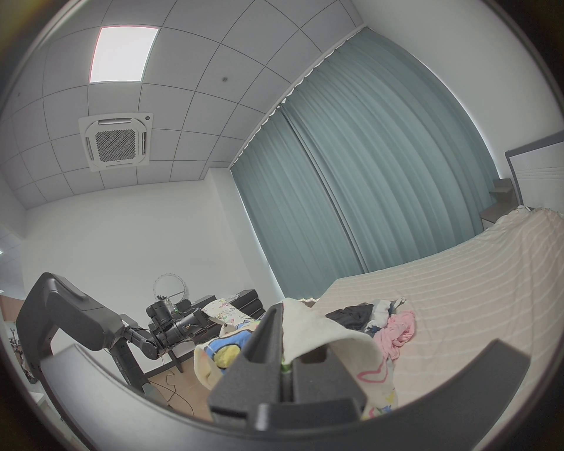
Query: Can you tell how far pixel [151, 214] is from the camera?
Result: The camera is 204.2 cm from pixel [151, 214].
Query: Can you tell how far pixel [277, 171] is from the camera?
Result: The camera is 219.4 cm from pixel [277, 171].
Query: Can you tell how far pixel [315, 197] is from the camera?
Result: The camera is 187.2 cm from pixel [315, 197].
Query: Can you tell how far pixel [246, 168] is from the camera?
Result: The camera is 266.4 cm from pixel [246, 168].
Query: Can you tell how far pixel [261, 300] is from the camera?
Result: The camera is 237.3 cm from pixel [261, 300].
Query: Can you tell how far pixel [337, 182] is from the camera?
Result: The camera is 164.0 cm from pixel [337, 182].
